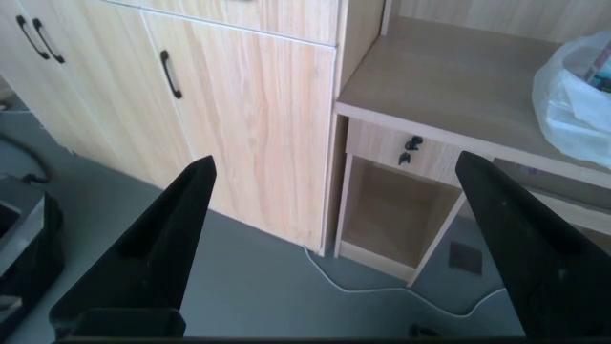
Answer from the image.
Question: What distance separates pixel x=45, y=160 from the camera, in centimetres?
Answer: Around 120.3 cm.

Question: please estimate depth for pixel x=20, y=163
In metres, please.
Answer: 1.194 m or so.

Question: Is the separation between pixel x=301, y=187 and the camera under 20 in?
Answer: No.

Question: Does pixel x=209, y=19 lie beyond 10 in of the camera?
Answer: Yes.

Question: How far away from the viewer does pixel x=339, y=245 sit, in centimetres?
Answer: 94.9 cm from the camera.

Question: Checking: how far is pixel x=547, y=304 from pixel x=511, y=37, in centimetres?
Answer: About 83.4 cm, straight-line.

